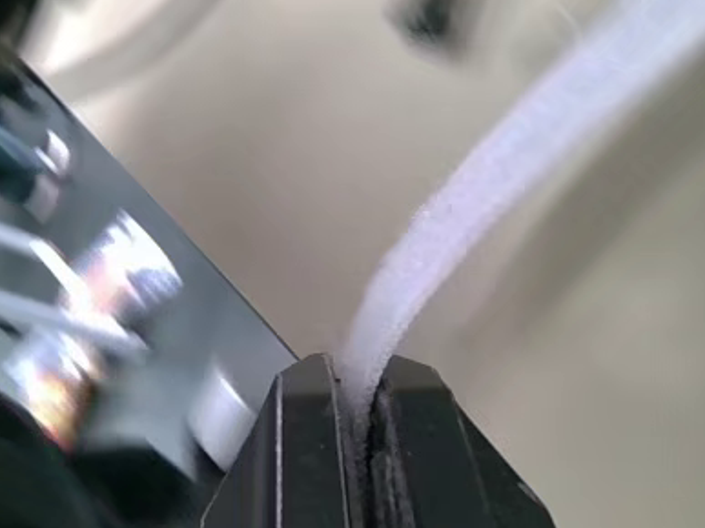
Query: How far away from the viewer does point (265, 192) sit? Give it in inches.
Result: 8.3 in
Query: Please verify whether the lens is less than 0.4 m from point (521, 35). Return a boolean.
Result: true
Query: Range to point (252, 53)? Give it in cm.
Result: 23.9 cm
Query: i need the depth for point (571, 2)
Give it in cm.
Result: 15.7 cm
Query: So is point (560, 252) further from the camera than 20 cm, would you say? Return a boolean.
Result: false
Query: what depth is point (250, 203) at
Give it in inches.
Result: 8.4 in
